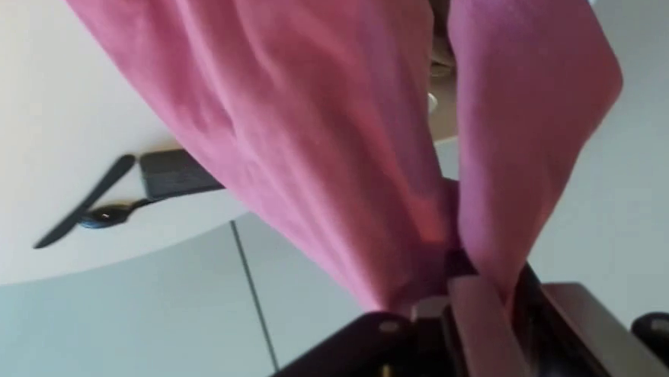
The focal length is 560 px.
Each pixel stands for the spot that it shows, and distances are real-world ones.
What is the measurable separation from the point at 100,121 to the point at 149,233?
0.220 meters

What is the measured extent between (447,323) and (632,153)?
2.597 feet

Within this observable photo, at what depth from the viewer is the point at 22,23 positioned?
492 mm

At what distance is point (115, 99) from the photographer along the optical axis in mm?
584

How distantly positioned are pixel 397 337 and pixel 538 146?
6.2cm

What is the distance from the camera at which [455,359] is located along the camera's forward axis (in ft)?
0.333

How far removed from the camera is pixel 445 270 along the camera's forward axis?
0.506 ft

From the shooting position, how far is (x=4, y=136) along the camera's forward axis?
0.573m

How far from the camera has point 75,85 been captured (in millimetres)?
553

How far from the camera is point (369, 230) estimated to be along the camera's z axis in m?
0.153

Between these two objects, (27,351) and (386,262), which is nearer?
(386,262)

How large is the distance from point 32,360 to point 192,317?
54.8 cm

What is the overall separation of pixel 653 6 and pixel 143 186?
2.530 feet

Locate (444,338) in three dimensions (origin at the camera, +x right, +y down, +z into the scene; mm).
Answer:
(24, 32, 117)

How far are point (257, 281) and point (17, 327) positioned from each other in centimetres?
78.3

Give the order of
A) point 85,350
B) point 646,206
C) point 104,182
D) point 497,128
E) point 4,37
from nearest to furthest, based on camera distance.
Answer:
point 497,128 → point 4,37 → point 104,182 → point 646,206 → point 85,350

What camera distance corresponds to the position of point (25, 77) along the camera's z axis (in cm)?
52.8

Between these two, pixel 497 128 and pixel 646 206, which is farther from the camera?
pixel 646 206

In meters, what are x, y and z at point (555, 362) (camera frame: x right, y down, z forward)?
(0.050, 0.039, 0.121)

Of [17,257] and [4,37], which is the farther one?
[17,257]

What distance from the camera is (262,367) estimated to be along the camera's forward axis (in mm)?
1095

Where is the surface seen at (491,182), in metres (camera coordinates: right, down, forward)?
(0.039, -0.001, 0.137)

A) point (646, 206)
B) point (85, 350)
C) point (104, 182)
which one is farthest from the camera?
point (85, 350)
